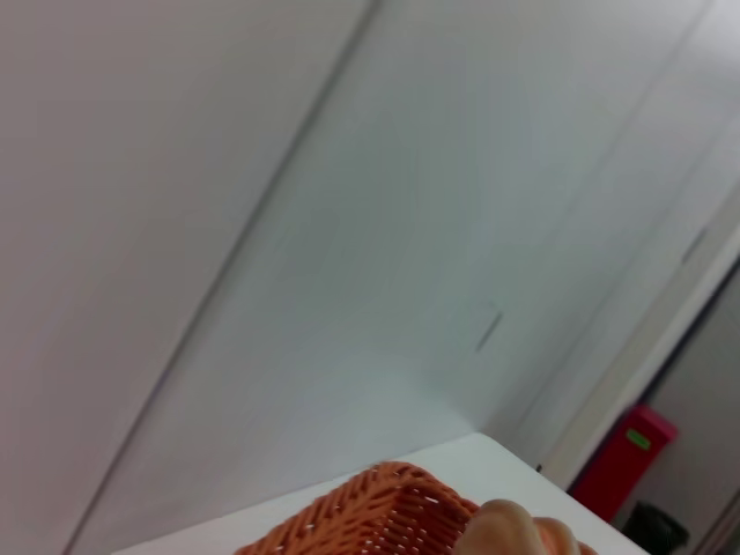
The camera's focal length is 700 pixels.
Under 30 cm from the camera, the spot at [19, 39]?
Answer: Yes.
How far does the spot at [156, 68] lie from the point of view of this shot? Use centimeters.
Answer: 23.3 cm.
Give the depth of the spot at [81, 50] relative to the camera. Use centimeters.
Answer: 21.0 cm.
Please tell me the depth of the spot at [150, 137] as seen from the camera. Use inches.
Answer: 9.6 in.
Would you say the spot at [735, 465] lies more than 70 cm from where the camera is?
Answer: Yes.
